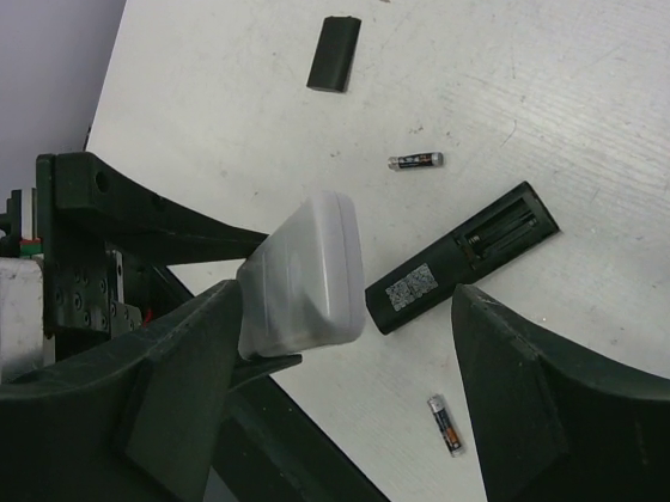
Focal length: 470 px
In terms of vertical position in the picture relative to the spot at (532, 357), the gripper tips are further up.
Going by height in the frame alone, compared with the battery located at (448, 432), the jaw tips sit higher.
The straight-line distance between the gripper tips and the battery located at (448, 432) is 236 mm.
